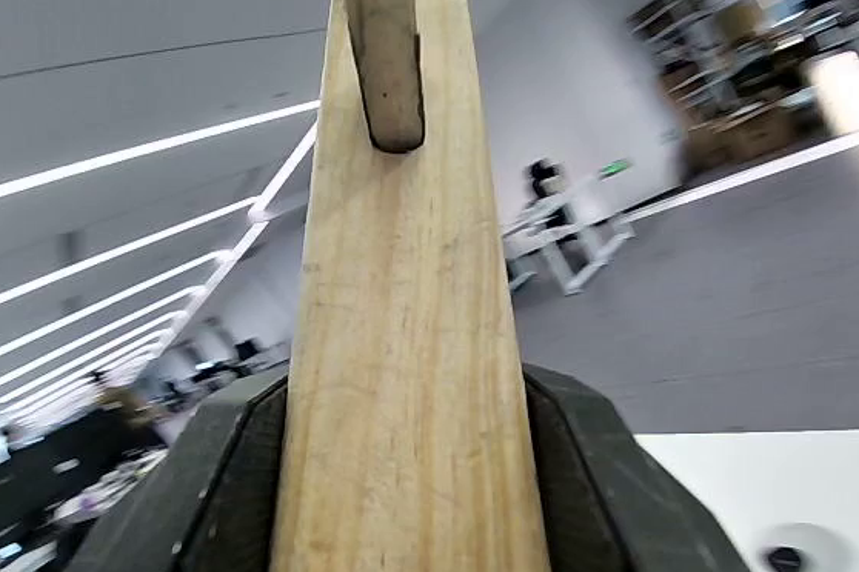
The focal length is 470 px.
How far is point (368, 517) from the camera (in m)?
0.072
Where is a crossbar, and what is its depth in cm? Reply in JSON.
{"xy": [382, 43], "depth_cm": 9.0}
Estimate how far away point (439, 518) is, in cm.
7.1
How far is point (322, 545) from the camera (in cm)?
7.1
